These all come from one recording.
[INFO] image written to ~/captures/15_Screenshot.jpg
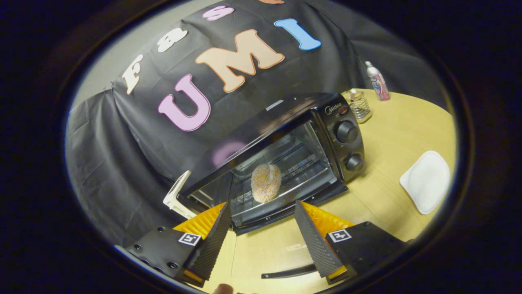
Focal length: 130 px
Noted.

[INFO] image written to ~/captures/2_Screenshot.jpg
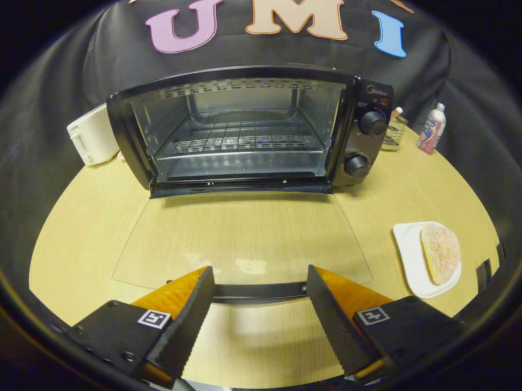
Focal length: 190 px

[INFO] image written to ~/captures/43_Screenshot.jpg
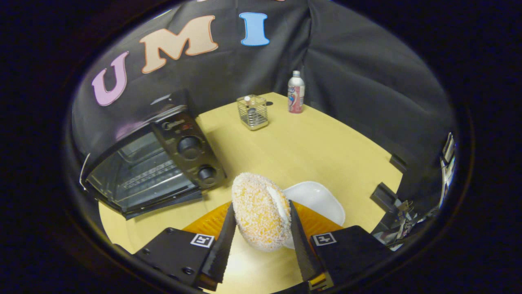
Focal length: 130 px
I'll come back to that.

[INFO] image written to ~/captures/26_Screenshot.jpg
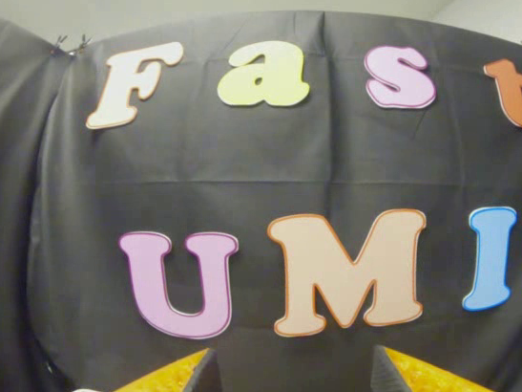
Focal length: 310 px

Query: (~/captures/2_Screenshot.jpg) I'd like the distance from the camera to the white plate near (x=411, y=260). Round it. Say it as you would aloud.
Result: eighteen centimetres
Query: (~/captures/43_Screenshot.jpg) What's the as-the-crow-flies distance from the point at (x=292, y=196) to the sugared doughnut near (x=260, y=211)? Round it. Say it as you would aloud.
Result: sixteen centimetres
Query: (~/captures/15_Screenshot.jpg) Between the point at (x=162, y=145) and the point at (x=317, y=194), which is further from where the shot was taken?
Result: the point at (x=162, y=145)
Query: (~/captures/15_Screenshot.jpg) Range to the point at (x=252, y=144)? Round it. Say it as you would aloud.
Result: seventeen centimetres
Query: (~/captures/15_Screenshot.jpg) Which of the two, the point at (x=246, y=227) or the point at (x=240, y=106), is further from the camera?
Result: the point at (x=240, y=106)
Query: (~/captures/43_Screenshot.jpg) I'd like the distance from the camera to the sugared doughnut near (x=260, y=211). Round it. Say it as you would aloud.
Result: ten centimetres
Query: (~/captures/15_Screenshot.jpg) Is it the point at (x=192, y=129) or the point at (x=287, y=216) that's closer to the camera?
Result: the point at (x=287, y=216)
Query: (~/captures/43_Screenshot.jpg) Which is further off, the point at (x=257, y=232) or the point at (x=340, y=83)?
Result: the point at (x=340, y=83)
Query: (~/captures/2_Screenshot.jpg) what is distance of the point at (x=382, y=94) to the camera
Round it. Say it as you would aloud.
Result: sixteen centimetres
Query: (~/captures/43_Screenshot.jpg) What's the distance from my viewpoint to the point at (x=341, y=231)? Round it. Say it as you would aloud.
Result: six centimetres
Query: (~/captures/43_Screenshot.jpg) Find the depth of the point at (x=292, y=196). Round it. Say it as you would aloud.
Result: twenty-five centimetres
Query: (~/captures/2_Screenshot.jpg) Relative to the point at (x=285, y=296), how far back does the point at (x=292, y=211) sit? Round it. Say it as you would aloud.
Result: eleven centimetres
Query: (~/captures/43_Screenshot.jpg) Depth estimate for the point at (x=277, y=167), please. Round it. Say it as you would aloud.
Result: thirty-two centimetres
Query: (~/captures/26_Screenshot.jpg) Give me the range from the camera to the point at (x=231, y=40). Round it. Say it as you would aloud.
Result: eighty centimetres
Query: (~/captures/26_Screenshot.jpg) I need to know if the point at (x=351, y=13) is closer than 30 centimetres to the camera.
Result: no
